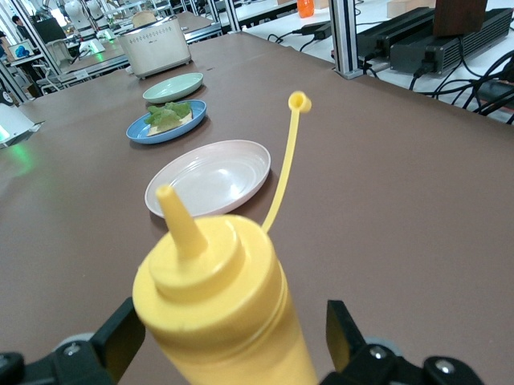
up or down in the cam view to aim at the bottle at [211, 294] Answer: up
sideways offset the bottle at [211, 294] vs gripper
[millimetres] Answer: 6 to the left
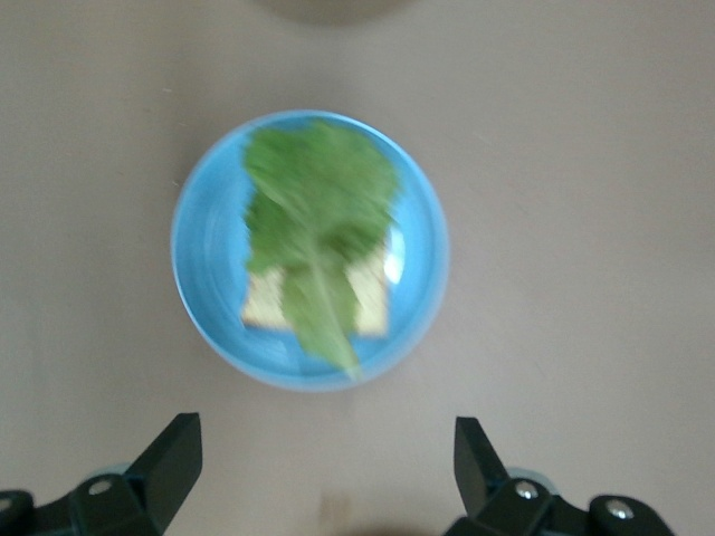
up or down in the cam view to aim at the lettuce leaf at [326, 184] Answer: up
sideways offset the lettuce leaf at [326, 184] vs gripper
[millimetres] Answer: 11 to the left
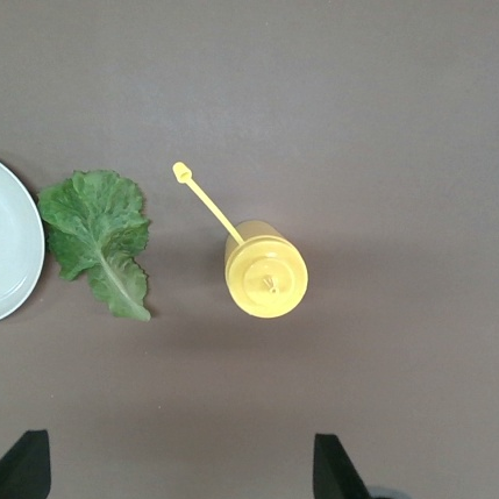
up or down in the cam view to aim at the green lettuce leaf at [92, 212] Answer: up
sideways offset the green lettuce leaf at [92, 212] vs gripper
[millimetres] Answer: 119 to the left
